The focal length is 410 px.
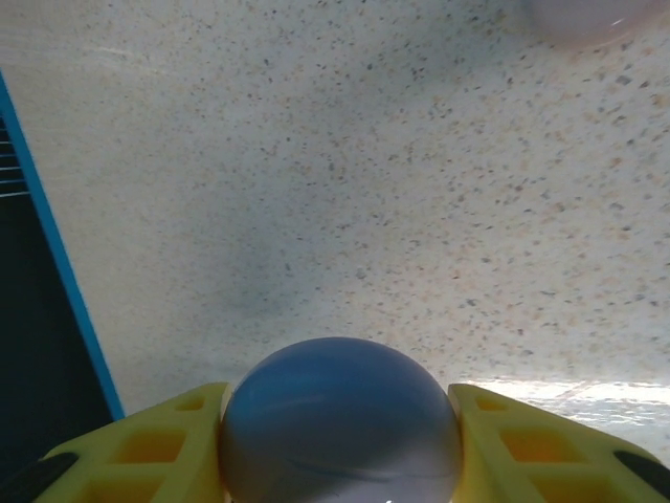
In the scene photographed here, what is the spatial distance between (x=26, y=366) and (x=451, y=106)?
0.637 meters

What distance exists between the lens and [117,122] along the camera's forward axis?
1.289 feet

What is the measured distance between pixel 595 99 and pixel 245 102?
0.215 meters

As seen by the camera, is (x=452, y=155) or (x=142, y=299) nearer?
(x=452, y=155)

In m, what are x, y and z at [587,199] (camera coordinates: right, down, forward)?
(0.114, -0.025, 0.184)

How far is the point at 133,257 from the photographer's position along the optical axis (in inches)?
17.35

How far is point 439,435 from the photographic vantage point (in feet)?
0.250

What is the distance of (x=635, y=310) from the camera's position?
184 millimetres

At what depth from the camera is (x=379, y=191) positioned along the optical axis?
0.246 m

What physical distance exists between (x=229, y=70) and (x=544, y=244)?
23.8cm

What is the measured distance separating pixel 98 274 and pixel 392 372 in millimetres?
522

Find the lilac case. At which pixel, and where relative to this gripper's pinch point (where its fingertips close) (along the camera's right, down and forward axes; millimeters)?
(340, 430), offset (-1, -3, -20)

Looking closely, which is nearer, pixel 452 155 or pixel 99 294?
pixel 452 155

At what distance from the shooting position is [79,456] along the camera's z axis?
6.3cm

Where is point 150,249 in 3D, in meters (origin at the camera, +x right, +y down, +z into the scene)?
(-0.190, -0.006, 0.417)

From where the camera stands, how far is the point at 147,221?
406 millimetres

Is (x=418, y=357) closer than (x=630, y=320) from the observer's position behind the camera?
No

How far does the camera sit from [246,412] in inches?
3.01
